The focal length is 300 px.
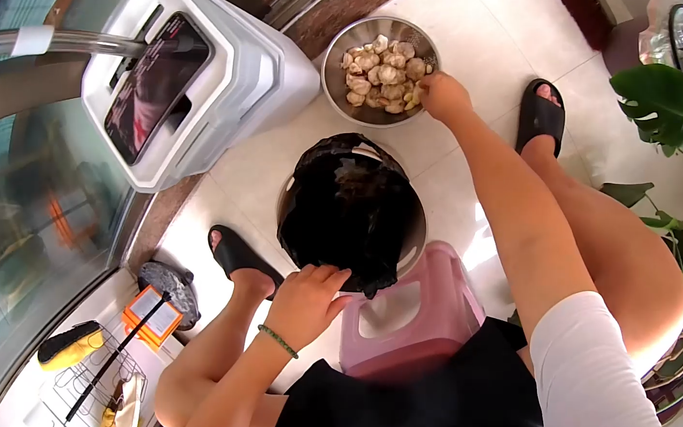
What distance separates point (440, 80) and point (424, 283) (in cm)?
41.4

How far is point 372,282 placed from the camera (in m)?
0.456

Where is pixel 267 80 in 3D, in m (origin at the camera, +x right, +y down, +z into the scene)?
(-0.091, -0.157, 0.321)

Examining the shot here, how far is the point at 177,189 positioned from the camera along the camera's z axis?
0.778 metres

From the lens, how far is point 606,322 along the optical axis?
146 millimetres

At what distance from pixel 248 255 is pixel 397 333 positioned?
0.476 meters

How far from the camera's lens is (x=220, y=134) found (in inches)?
10.57

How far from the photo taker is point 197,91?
247 millimetres

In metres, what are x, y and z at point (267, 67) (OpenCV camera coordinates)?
(-0.090, -0.171, 0.311)

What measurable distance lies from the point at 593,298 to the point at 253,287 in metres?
0.701

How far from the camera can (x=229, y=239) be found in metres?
0.782

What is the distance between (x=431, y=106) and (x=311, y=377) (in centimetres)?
53.5

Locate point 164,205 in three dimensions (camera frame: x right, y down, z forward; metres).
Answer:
(-0.555, -0.038, 0.809)

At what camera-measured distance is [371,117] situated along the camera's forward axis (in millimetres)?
647

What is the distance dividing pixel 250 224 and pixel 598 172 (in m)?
0.966

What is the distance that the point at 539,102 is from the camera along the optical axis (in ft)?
1.666

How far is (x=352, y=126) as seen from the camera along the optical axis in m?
0.705
